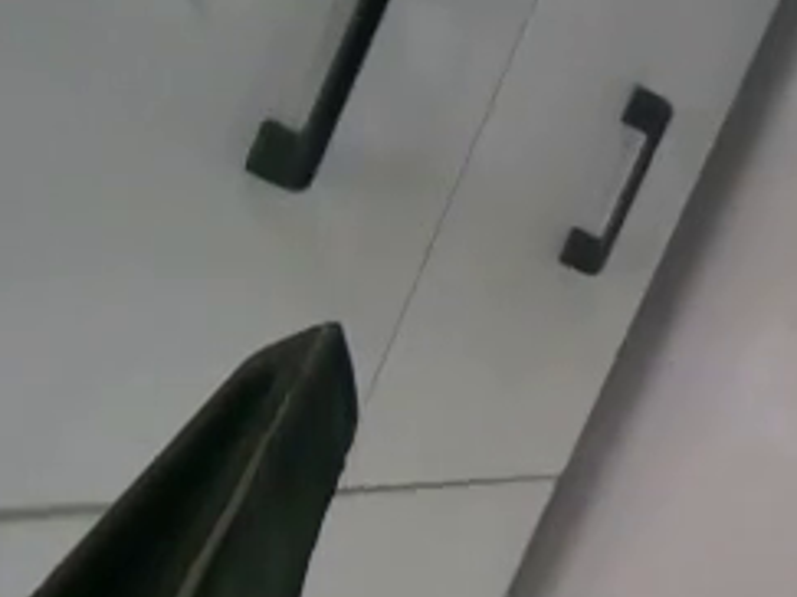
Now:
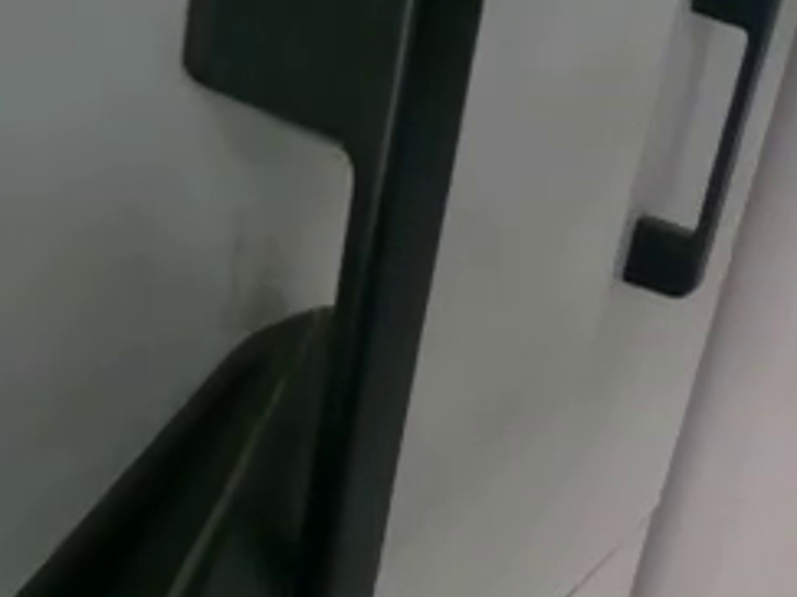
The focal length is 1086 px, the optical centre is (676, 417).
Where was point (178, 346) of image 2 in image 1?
[357, 96]
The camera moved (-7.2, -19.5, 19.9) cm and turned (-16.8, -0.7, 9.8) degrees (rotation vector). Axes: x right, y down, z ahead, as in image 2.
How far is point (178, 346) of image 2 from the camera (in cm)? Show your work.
Match in image 1: (357, 96)
Lens distortion: small
With the camera's turn undone = (357, 96) rotated by (16.8, 0.7, -9.8) degrees = (243, -220)
Shift in y = -220 - 346 = -566 px
Pixels from centre = -220 - 417 = -637 px
Depth = (focal length * move down - pixels from centre * move ahead) / shift = (1086 * (-19.5) - (-637) * 19.9) / (-566) = (-21177 - (-12676.3)) / (-566) = -8500.7 / (-566) = 15.0 cm
